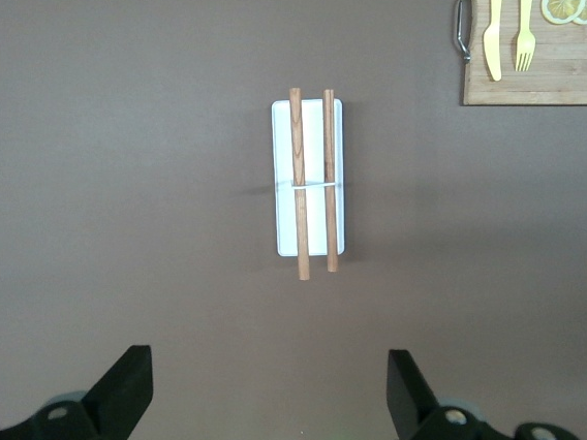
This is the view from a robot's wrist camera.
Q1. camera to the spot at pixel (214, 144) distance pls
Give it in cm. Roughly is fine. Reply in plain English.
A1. In this image, the depth of the spot at pixel (214, 144) is roughly 62 cm.

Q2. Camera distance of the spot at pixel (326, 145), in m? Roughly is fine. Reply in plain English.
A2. The distance between the lens and the spot at pixel (326, 145) is 0.53 m.

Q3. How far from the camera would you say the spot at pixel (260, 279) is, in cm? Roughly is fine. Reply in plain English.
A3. The z-distance from the camera to the spot at pixel (260, 279) is 65 cm.

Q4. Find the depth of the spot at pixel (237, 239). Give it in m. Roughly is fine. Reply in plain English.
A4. The camera is separated from the spot at pixel (237, 239) by 0.64 m.

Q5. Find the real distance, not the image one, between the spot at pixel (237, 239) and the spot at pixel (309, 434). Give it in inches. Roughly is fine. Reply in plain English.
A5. The spot at pixel (309, 434) lies at a distance from the spot at pixel (237, 239) of about 15 in.

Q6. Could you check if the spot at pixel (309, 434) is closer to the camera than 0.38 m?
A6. no

